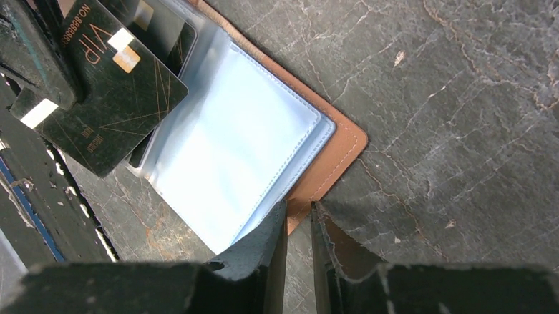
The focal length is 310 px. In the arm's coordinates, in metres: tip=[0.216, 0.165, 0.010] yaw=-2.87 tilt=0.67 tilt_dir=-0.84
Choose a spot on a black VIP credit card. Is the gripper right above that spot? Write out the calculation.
Black VIP credit card: pixel (133, 89)
Where the gripper would land: (301, 204)
Gap right in the picture ≈ -0.077 m
Gap up in the picture ≈ 0.056 m
Picture right, in the arm's axes = (cos(yaw), sin(yaw)) = (cos(-2.87), sin(-2.87)) = (-0.963, -0.268)
Picture up, in the arm's axes = (-sin(yaw), cos(yaw)) = (0.268, -0.963)
Move = gap right × picture right + gap up × picture up = -0.077 × (-0.963, -0.268) + 0.056 × (0.268, -0.963) = (0.089, -0.033) m
Goal = tip + move = (0.216, 0.165) + (0.089, -0.033) = (0.305, 0.132) m
Length of the move = √(0.089² + (-0.033)²) = 0.095 m
Lined up (within 0.02 m)? 0.095 ≥ 0.02, so no
